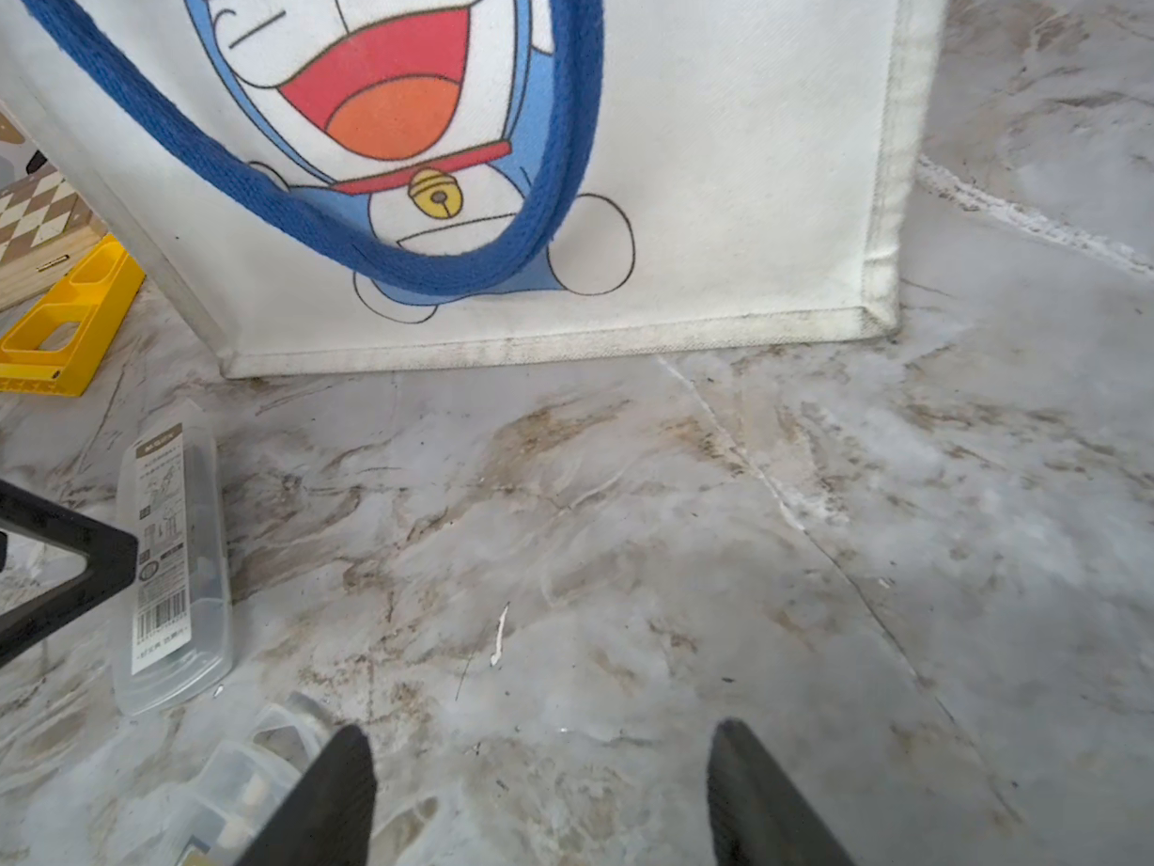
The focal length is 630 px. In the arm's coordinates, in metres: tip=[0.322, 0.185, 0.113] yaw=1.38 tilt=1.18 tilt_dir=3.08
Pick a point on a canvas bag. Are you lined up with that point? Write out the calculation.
Canvas bag: pixel (458, 100)
Going straight down, the gripper lands at: (656, 847)
Gap right in the picture ≈ -0.023 m
Gap up in the picture ≈ 0.168 m
Picture right, in the arm's axes = (cos(yaw), sin(yaw)) = (cos(1.38), sin(1.38)) = (0.190, 0.982)
Picture up, in the arm's axes = (-sin(yaw), cos(yaw)) = (-0.982, 0.190)
Move = gap right × picture right + gap up × picture up = -0.023 × (0.190, 0.982) + 0.168 × (-0.982, 0.190) = (-0.169, 0.009) m
Goal = tip + move = (0.322, 0.185) + (-0.169, 0.009) = (0.153, 0.194) m
Distance to move = √((-0.169)² + 0.009²) = 0.169 m
Lined up (within 0.02 m)? 0.169 ≥ 0.02, so no
